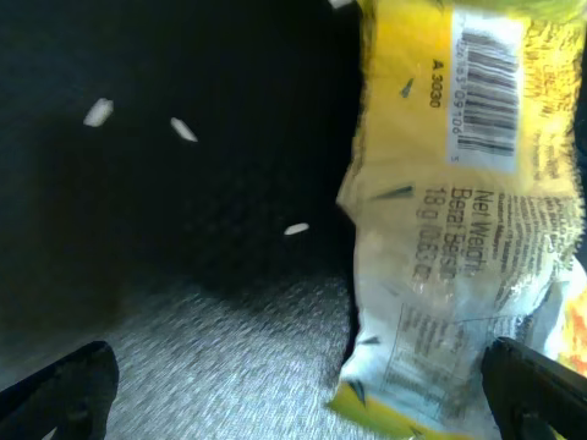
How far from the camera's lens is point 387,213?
0.294 ft

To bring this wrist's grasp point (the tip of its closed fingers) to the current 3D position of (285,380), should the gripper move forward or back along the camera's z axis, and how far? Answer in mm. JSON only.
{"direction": "forward", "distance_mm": 23}

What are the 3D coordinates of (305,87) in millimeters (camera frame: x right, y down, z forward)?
(3, -36, 107)

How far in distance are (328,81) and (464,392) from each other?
0.087 m

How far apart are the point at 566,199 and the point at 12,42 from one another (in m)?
0.137

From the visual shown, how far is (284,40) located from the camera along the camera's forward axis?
104mm

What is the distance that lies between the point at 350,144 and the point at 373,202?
26mm

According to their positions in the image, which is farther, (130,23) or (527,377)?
(130,23)

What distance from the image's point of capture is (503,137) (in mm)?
87

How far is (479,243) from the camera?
86 mm

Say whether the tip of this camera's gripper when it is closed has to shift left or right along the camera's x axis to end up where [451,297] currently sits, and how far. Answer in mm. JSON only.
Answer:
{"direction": "right", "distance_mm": 35}

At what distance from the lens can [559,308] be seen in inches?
3.57

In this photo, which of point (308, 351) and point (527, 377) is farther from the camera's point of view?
point (308, 351)

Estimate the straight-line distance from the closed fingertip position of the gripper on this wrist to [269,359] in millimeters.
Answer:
25

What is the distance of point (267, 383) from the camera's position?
0.118 meters

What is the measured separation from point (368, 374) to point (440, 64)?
0.081 m

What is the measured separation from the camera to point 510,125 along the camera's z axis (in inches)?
3.45

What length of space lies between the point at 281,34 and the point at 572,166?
78mm

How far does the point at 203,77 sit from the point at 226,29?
0.044 ft

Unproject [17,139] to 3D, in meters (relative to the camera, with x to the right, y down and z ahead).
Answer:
(-0.070, -0.020, 0.101)

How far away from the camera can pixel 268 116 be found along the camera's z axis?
10.7cm

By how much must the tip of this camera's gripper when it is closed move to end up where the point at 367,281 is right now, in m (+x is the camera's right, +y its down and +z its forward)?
(0.017, -0.019, 0.003)

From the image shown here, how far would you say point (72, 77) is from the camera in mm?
100

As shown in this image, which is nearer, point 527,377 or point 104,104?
point 527,377

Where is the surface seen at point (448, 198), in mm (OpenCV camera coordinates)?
(34, -5, 87)
